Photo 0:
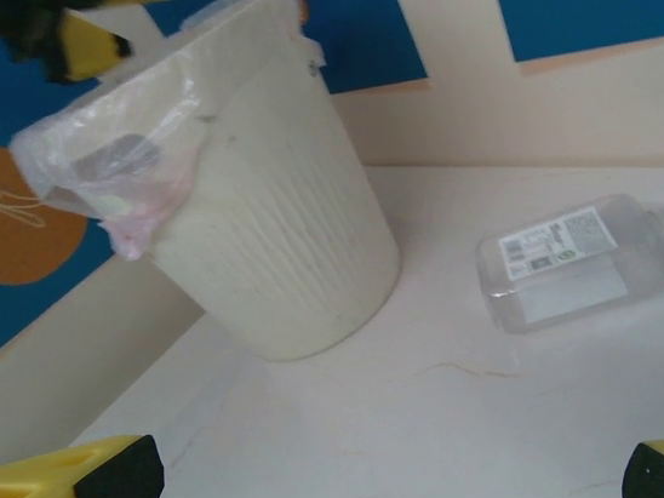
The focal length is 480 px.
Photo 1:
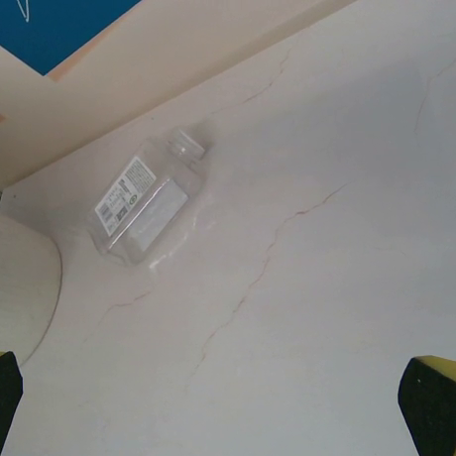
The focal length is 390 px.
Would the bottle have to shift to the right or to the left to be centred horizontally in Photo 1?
Right.

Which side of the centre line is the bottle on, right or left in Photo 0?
Right.

